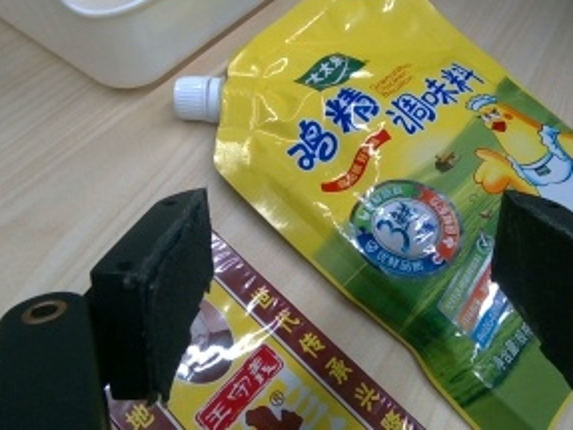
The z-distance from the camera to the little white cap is 19.5 cm.
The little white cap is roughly 2.1 cm across.
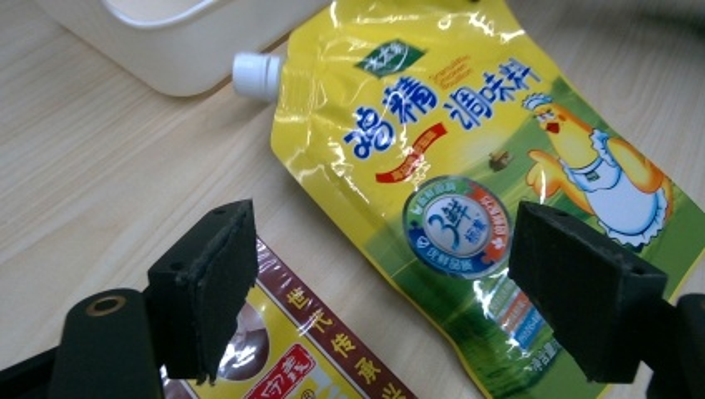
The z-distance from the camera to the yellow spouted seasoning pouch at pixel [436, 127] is 15.6 cm.
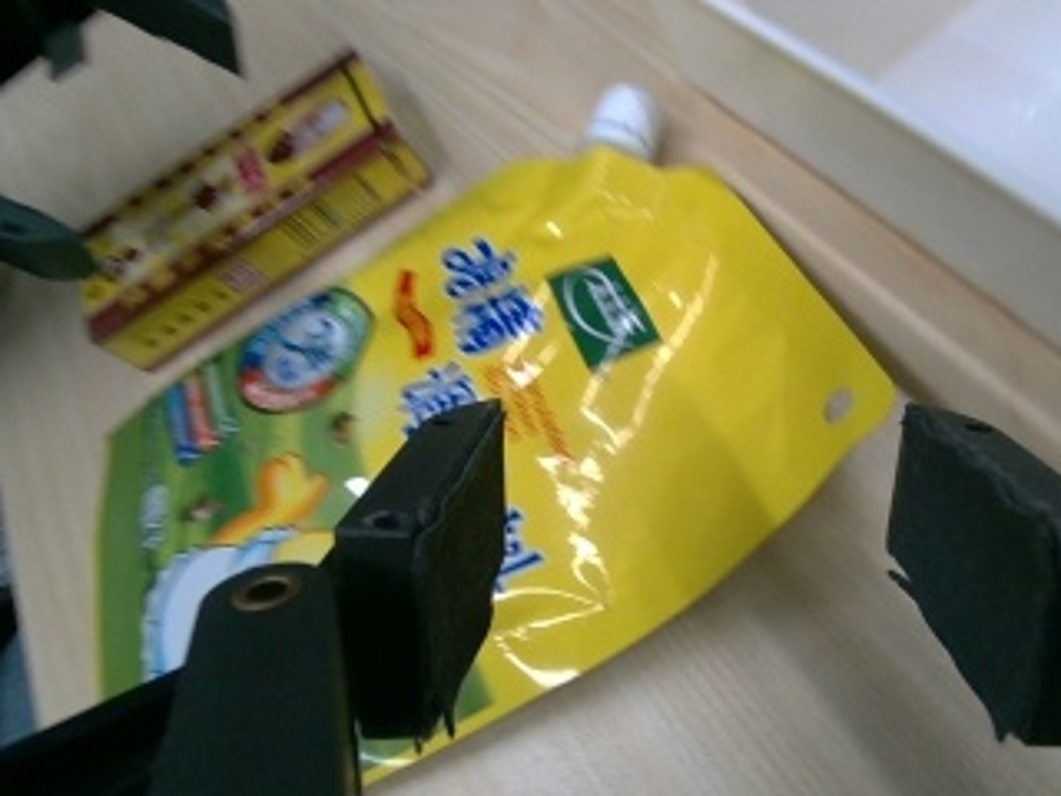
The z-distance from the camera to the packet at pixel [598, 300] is 18.1 cm.
